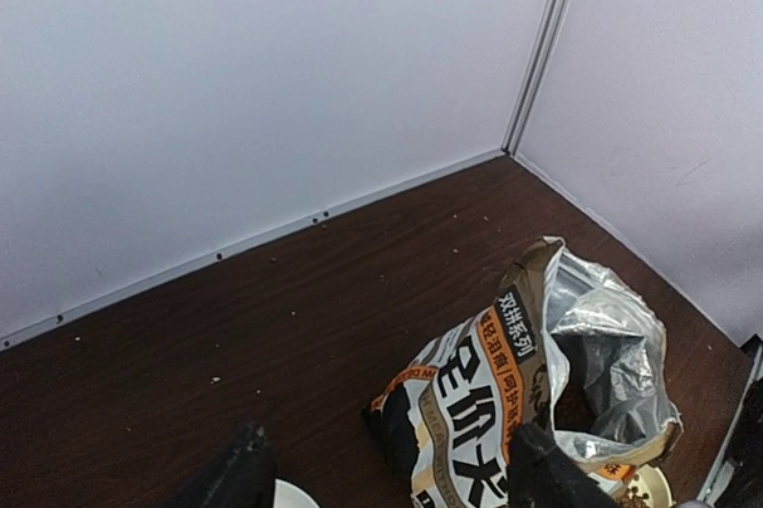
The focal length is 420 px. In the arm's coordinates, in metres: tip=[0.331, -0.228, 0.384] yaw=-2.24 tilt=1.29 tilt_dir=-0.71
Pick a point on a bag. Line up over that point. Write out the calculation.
Bag: at (565, 325)
Where the gripper would land: below the image
Gap right in the image ≈ 0.151 m
Gap up in the image ≈ 0.144 m
Image right, in the arm's axes = (cos(yaw), sin(yaw)) = (cos(-2.24), sin(-2.24)) = (-0.620, -0.784)
Image up, in the arm's axes = (-sin(yaw), cos(yaw)) = (0.784, -0.620)
Move = gap right · image right + gap up · image up = 0.151 · (-0.620, -0.784) + 0.144 · (0.784, -0.620) = (0.019, -0.208) m
Goal = tip + move = (0.331, -0.228) + (0.019, -0.208) = (0.350, -0.436) m
Distance to move = √(0.019² + (-0.208)²) = 0.209 m
Lined up before the move (within 0.02 m)? 0.209 ≥ 0.02, so no
